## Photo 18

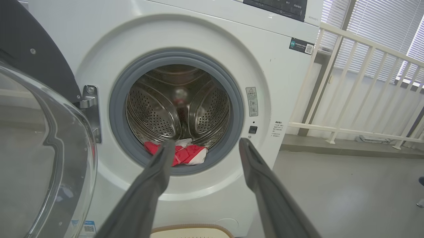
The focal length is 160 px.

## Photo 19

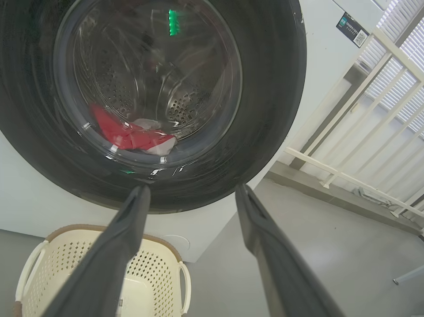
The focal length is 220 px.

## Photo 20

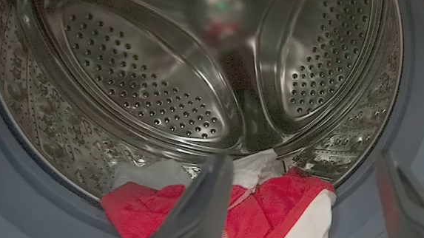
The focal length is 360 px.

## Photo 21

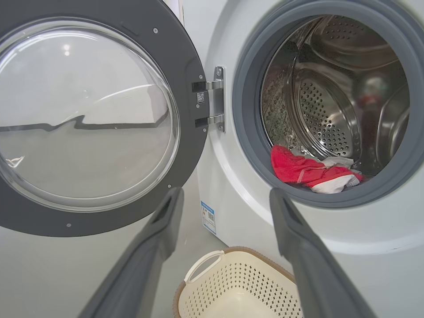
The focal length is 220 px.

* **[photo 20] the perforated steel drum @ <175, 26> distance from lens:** 56 centimetres
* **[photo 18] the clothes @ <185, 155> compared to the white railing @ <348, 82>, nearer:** The clothes
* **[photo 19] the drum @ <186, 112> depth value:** 45 centimetres
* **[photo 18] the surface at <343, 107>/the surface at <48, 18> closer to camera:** The surface at <48, 18>
